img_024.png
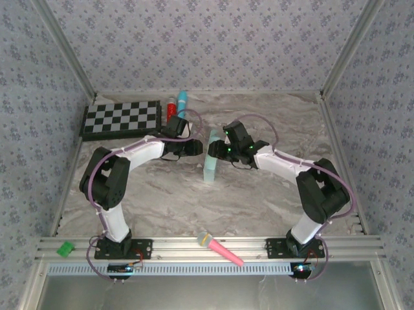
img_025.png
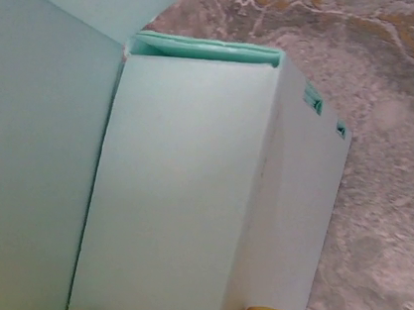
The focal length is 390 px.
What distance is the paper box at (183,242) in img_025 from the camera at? 81 mm
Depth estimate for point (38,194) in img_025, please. 77 mm
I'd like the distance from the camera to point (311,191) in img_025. 124 mm
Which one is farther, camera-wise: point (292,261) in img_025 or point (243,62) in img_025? point (292,261) in img_025
